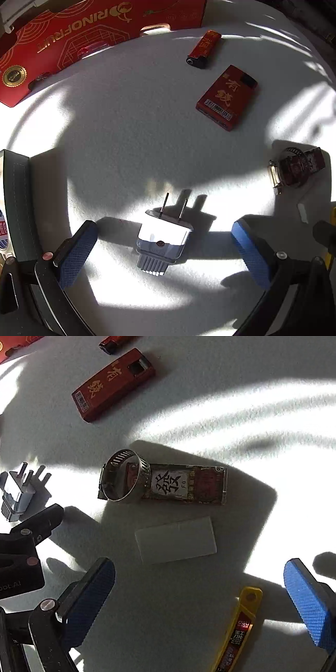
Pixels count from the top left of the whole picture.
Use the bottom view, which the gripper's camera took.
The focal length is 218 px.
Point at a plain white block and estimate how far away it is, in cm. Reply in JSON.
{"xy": [177, 540], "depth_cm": 13.6}
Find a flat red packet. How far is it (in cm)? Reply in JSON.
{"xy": [188, 485], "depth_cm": 13.5}
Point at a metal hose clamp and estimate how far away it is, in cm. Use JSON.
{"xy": [125, 476], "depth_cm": 13.9}
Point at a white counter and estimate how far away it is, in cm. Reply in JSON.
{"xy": [302, 434], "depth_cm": 14.4}
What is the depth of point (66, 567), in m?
0.150
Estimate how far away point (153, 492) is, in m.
0.136
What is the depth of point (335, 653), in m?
0.043
